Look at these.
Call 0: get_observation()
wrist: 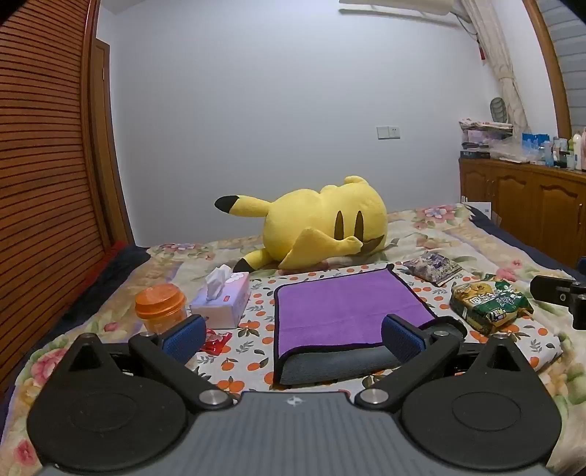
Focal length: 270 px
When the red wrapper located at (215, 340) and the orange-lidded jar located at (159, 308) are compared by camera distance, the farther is the red wrapper.
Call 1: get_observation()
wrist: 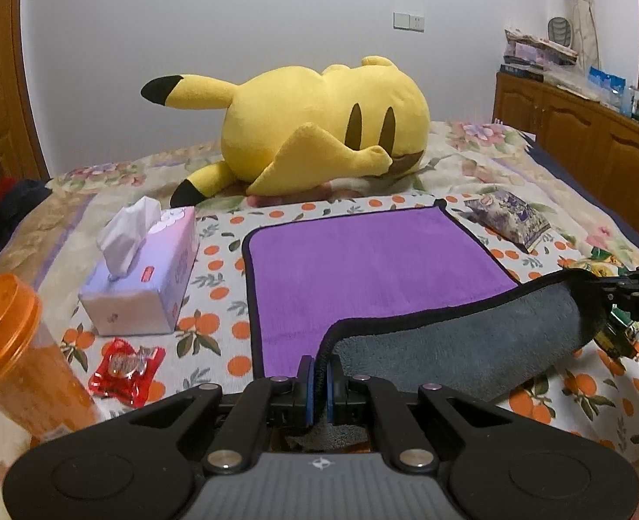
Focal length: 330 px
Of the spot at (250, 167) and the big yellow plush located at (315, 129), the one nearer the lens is the big yellow plush located at (315, 129).
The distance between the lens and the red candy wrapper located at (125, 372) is 0.221m.
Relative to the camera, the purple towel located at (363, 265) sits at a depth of 0.352m.
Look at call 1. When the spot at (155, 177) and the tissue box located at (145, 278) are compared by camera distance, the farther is the spot at (155, 177).
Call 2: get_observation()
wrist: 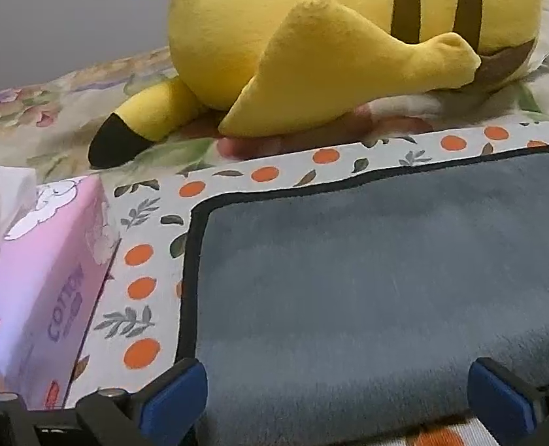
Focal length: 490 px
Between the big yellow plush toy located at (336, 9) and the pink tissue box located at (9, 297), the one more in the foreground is the pink tissue box.
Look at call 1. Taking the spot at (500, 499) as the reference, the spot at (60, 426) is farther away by 0.103m.
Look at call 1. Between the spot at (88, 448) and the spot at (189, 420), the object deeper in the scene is the spot at (189, 420).
